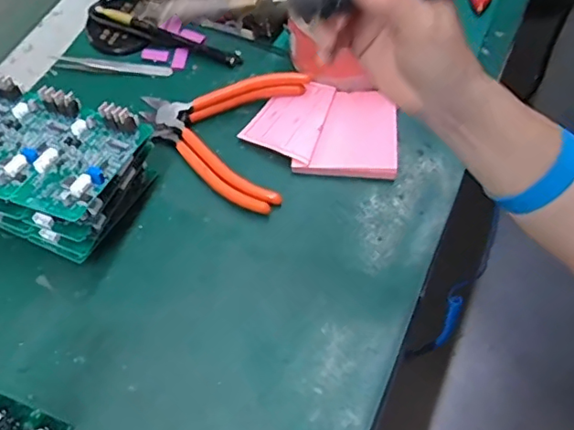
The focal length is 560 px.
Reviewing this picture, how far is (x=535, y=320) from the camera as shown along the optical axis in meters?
1.125

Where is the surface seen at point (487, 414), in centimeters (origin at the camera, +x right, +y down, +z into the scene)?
(39.5, 39.3, 107.7)

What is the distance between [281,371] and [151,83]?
0.299 m

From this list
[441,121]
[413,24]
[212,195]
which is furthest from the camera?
[212,195]

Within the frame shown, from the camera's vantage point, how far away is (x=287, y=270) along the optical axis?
0.426 meters

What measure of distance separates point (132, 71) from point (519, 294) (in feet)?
2.933

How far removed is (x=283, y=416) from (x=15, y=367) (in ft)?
0.632

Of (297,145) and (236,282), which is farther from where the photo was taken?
(297,145)

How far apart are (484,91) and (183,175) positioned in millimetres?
255

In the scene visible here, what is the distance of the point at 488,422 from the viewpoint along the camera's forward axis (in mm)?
1065

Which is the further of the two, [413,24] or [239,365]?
[239,365]

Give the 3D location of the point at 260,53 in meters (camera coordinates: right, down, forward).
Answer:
(-0.025, -0.151, 0.528)

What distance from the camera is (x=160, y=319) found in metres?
0.400

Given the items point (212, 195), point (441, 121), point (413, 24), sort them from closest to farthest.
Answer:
1. point (413, 24)
2. point (441, 121)
3. point (212, 195)

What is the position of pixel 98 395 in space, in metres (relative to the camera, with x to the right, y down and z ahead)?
(-0.129, 0.124, 0.377)

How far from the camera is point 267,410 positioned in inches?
14.44

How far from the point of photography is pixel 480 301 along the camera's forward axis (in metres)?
1.142

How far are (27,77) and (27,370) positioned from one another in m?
0.282

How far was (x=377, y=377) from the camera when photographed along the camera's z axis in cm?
37.7

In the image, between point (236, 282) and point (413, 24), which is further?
point (236, 282)

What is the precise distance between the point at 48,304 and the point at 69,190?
10.0cm

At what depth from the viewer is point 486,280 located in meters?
1.117

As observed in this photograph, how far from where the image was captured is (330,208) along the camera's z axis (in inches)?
17.73
